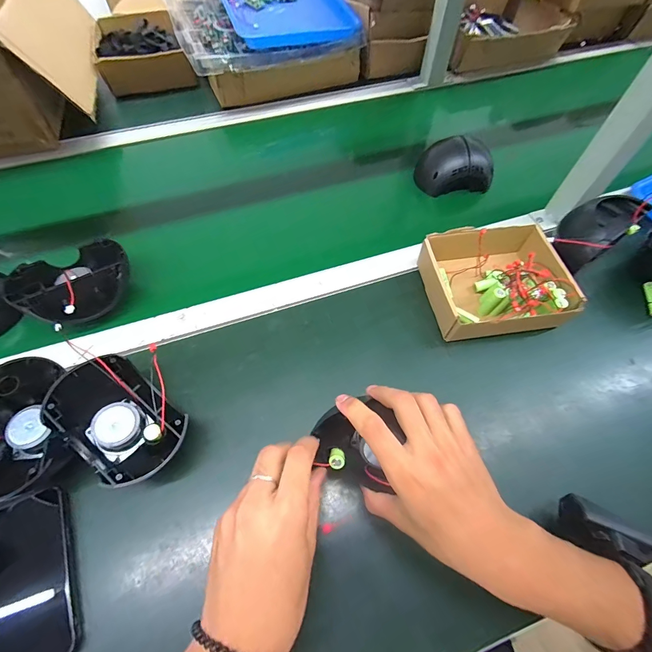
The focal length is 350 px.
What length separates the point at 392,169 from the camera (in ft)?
3.042

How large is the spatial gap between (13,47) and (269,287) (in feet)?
1.763

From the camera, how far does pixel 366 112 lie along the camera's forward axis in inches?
33.55

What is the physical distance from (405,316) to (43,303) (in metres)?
0.444

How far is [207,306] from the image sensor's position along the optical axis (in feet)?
1.571

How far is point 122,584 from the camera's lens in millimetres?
316

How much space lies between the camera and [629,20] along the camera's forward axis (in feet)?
2.823

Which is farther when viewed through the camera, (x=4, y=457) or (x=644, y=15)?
(x=644, y=15)

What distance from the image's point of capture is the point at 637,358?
45.1 cm

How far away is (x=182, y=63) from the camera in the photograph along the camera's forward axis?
2.416 feet

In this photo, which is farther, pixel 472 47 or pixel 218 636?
pixel 472 47

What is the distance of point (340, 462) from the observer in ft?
1.019

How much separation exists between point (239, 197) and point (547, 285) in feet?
2.674

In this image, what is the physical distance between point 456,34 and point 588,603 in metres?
0.929

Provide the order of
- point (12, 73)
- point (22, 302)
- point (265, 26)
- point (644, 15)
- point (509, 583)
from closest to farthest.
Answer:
point (509, 583)
point (22, 302)
point (12, 73)
point (265, 26)
point (644, 15)

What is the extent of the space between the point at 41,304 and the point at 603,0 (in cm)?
138.0

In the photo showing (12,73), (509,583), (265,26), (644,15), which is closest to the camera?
(509,583)

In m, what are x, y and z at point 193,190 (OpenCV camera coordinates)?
(-0.355, -0.364, 0.929)

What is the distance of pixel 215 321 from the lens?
0.465 m

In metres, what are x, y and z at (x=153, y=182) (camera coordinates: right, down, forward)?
(-0.418, -0.349, 0.840)

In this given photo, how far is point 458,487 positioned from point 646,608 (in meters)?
0.163

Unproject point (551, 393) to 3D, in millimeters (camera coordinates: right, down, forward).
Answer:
(274, 82, 423)

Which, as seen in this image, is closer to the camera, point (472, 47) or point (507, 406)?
point (507, 406)
